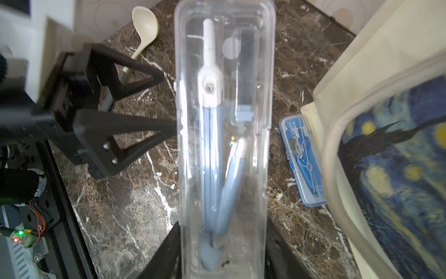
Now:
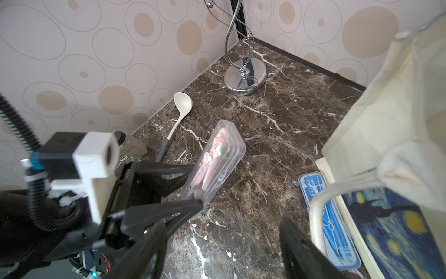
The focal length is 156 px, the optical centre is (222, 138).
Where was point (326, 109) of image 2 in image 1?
[318, 53]
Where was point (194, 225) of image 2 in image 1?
[159, 174]
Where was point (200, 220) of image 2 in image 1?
[166, 168]
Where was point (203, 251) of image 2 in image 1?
[170, 201]
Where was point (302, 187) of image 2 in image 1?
[282, 132]
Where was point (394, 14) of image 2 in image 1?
out of view
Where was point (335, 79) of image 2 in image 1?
[331, 22]
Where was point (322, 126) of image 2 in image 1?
[311, 72]
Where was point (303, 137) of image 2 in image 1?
[290, 82]
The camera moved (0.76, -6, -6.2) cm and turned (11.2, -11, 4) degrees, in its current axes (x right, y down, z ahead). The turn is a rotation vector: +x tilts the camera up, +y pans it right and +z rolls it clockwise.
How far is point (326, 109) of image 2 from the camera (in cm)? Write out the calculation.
Match in image 1: (318, 53)
Lens distortion: small, but non-square pixels can throw off triangulation
Depth ~ 40.3 cm
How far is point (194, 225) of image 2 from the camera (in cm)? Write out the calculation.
Match in image 1: (159, 174)
Lens distortion: small, but non-square pixels can throw off triangulation
Depth ~ 37.7 cm
